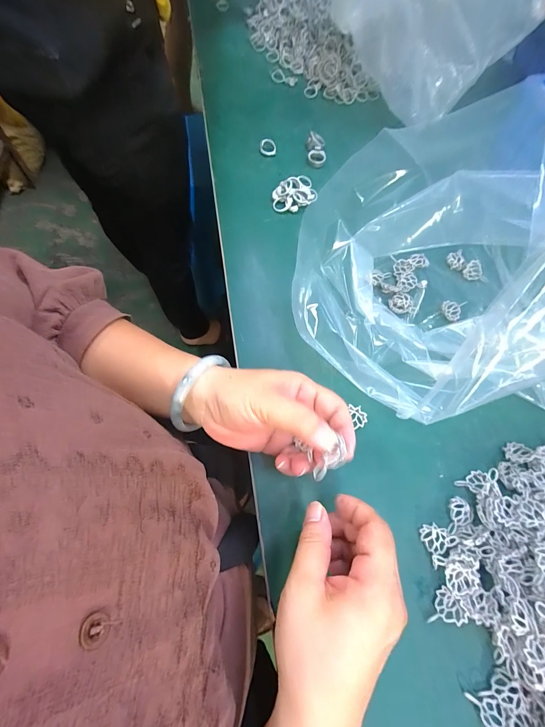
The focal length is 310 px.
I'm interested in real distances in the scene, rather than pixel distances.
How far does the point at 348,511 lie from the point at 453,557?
0.356 feet

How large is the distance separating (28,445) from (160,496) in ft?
0.237

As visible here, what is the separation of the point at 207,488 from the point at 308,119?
549 mm

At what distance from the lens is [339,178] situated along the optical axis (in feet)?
0.844

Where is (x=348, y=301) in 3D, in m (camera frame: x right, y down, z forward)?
(0.080, -0.065, 0.324)

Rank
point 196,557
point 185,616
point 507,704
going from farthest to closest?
point 507,704, point 196,557, point 185,616

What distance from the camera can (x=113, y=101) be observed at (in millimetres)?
426

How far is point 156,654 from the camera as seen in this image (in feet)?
0.471

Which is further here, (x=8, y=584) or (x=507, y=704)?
(x=507, y=704)

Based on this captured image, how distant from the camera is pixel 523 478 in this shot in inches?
10.86

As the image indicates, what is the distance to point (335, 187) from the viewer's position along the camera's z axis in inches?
10.48

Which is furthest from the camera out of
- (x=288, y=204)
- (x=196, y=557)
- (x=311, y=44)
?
(x=311, y=44)

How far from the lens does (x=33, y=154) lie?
4.234 ft

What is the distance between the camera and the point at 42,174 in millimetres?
1347

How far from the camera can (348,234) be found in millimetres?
306

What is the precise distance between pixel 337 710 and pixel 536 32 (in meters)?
0.880

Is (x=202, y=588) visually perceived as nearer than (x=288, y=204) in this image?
Yes

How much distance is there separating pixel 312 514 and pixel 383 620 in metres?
0.068

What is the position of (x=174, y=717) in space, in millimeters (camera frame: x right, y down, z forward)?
(-43, 154, 135)

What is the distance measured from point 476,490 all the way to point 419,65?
572 millimetres

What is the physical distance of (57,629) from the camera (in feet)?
0.409

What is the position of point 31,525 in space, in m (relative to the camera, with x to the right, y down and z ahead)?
(-0.100, 0.068, 0.129)
